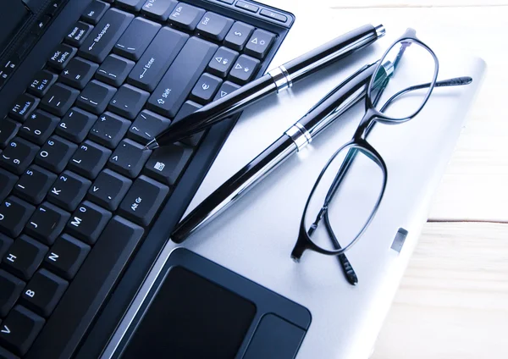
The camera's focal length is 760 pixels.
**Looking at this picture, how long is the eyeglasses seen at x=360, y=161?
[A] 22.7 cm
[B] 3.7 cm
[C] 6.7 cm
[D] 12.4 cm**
[D]

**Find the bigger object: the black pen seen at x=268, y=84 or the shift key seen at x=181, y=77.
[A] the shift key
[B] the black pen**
[B]

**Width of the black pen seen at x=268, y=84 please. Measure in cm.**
1.1 cm

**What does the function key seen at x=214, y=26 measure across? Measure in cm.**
1.7 cm

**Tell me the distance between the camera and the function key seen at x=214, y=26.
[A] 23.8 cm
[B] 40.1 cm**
[B]

